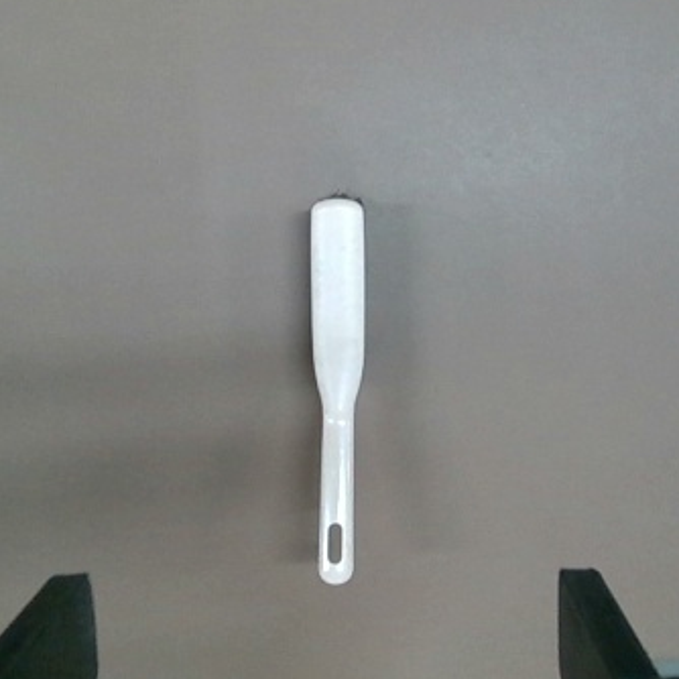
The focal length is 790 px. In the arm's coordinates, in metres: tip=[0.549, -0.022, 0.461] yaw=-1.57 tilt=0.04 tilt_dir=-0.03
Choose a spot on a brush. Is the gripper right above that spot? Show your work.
Brush: pixel (336, 336)
Going straight down, the gripper lands at: (358, 337)
Gap right in the image ≈ -0.017 m
Gap up in the image ≈ 0.001 m
Image right, in the arm's axes = (cos(yaw), sin(yaw)) = (cos(-1.57), sin(-1.57)) = (0.001, -1.000)
Image up, in the arm's axes = (-sin(yaw), cos(yaw)) = (1.000, 0.001)
Move = gap right * image right + gap up * image up = -0.017 * (0.001, -1.000) + 0.001 * (1.000, 0.001) = (0.001, 0.017) m
Target = tip + move = (0.549, -0.022) + (0.001, 0.017) = (0.550, -0.005) m
Distance to move = sqrt(0.001^2 + 0.017^2) = 0.017 m
Lined up (within 0.02 m)? 0.017 < 0.02, so yes
